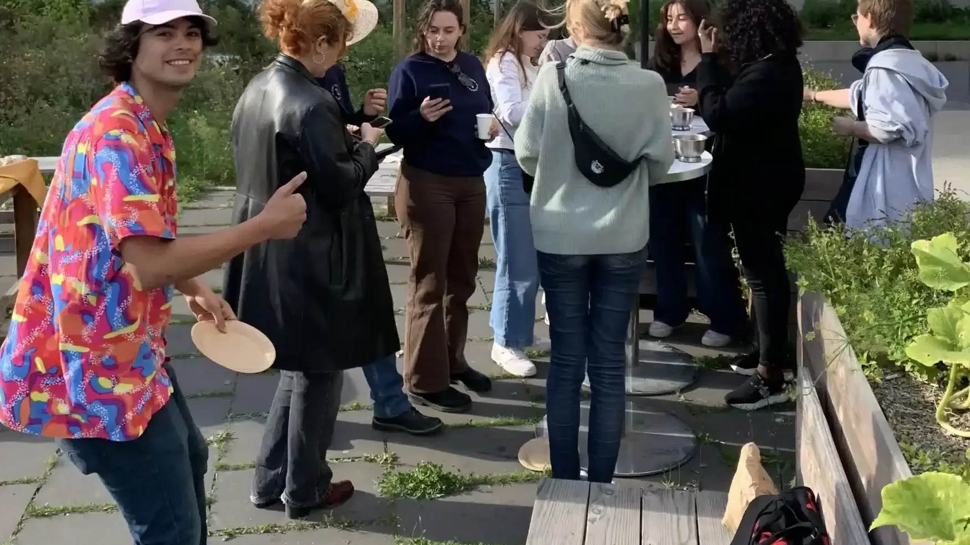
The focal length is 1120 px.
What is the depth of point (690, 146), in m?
4.148
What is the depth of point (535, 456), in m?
4.094
